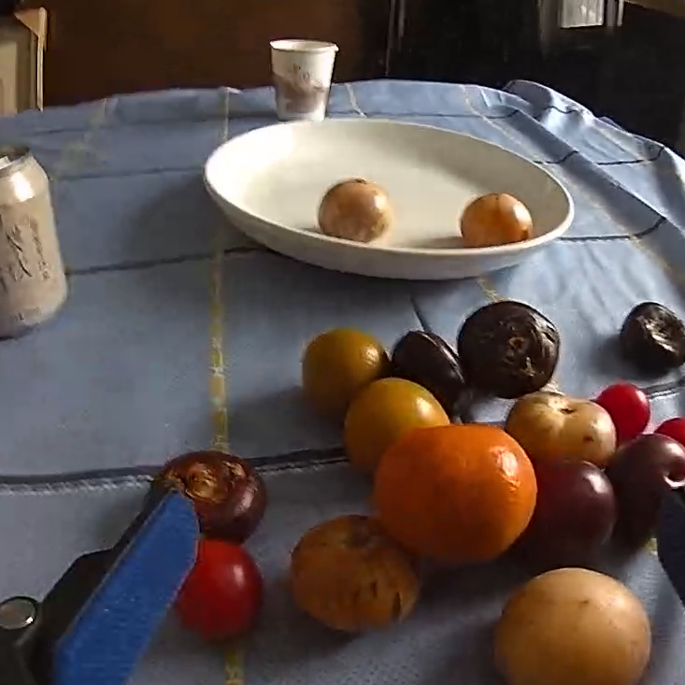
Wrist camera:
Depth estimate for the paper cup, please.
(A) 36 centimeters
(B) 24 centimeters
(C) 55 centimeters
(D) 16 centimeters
C
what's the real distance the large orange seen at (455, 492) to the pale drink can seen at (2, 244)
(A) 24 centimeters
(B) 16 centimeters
A
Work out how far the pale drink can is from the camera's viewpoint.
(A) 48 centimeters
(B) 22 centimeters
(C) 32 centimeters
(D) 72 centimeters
B
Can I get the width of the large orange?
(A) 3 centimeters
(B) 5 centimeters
B
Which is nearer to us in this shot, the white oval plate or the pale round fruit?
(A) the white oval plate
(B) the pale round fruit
B
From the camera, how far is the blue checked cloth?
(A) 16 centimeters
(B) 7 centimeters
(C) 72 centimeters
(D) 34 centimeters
D
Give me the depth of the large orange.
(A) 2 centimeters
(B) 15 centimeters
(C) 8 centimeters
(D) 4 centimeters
B
